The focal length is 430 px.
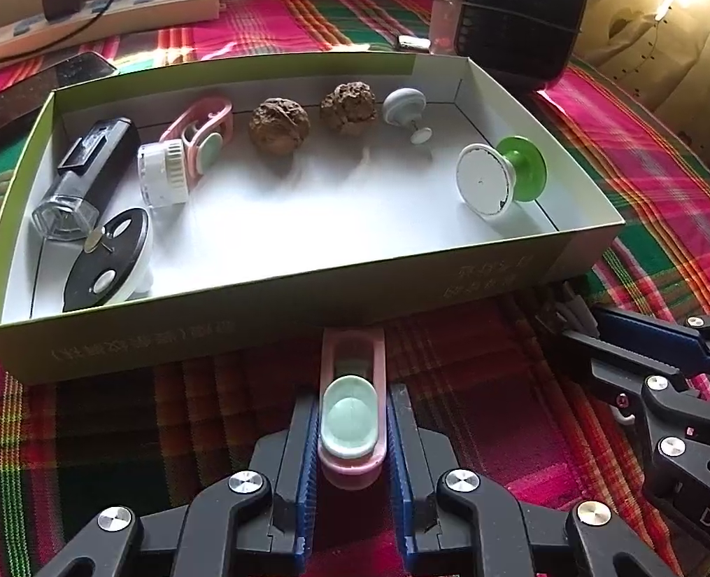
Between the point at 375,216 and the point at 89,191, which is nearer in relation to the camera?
the point at 89,191

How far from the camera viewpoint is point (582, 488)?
0.12m

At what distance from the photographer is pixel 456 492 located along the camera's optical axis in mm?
74

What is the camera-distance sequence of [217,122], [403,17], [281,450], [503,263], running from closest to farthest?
[281,450], [503,263], [217,122], [403,17]

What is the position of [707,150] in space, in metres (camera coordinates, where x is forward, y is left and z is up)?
(0.640, -0.735, 0.287)

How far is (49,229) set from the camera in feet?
0.47

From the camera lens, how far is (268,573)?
0.209 feet

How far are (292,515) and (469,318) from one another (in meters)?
0.11

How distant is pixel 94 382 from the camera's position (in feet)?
0.40

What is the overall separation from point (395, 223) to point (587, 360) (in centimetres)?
9.7

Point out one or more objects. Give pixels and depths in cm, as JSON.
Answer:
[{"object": "green-and-white spool", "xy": [501, 177], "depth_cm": 17.2}, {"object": "black disc", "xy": [107, 261], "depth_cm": 12.4}, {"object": "green box", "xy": [280, 314], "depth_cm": 12.5}, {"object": "matching pink clip", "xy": [203, 131], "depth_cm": 17.7}]

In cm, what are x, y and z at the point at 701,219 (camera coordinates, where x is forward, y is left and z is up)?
(24.9, -26.6, 5.3)

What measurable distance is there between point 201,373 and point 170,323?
2.6cm

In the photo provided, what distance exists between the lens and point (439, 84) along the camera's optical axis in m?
0.24

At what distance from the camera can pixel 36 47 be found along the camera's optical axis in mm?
263

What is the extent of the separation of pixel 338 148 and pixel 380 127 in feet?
0.11

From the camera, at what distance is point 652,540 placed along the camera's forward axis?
0.11m

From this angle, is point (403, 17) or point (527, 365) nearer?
point (527, 365)
